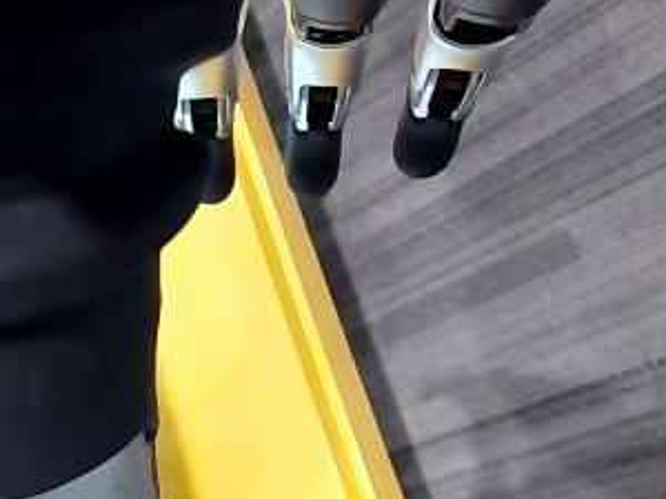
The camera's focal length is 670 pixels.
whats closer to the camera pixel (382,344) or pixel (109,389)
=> pixel (109,389)
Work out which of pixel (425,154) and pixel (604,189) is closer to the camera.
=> pixel (425,154)
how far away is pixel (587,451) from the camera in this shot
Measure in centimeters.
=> 60.8
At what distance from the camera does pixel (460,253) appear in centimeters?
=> 68.5
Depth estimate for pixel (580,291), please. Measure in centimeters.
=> 63.6
